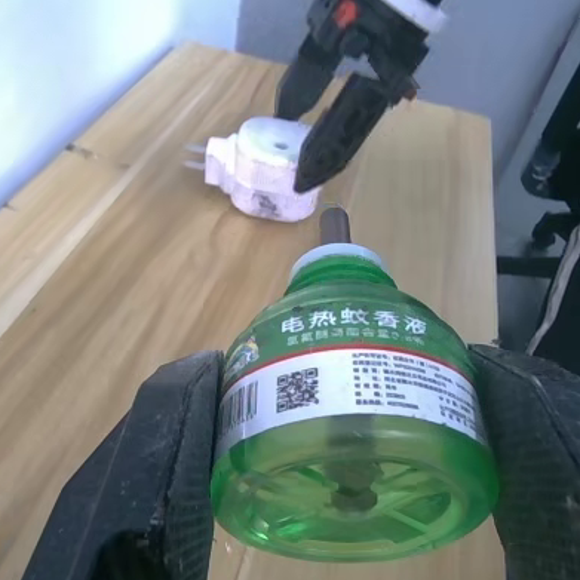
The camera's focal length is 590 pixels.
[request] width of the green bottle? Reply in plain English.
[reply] I'd say 1.4 in.
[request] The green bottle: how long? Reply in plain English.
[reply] It measures roughly 2.2 in.
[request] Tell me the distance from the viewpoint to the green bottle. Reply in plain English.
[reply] 2.8 in or so.
